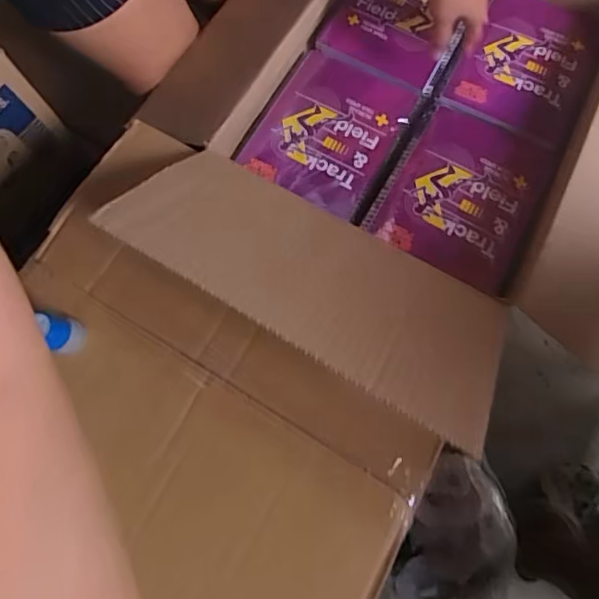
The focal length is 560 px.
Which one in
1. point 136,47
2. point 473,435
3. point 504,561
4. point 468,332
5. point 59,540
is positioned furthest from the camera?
point 504,561

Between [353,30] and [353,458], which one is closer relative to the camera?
[353,458]

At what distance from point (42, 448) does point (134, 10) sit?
0.513 metres

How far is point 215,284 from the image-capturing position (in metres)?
0.425

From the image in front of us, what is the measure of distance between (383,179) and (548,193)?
0.589 ft

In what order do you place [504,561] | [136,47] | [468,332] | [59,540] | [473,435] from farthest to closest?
[504,561]
[136,47]
[468,332]
[473,435]
[59,540]

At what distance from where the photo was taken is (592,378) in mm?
1224

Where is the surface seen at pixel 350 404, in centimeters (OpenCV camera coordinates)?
(4.5, 8.1, 50.5)

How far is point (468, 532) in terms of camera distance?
2.737 feet

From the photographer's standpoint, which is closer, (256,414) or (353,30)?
(256,414)

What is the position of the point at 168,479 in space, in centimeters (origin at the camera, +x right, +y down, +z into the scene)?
(-10.1, 13.1, 49.4)

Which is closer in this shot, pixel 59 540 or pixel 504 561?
pixel 59 540

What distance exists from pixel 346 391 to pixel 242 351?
9.7 centimetres

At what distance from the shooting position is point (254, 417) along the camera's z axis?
0.508 meters

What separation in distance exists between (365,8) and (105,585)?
24.74 inches

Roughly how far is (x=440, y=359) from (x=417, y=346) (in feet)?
0.062

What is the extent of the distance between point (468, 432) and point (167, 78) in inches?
21.29

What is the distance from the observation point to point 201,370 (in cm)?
51.7

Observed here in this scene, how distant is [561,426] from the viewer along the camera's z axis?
119.5 cm

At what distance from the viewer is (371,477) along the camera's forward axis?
0.489 metres

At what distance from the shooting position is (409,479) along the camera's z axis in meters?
0.493

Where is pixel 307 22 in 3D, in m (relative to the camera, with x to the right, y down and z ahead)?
(0.009, -0.331, 0.606)

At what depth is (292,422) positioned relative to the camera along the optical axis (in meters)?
0.504
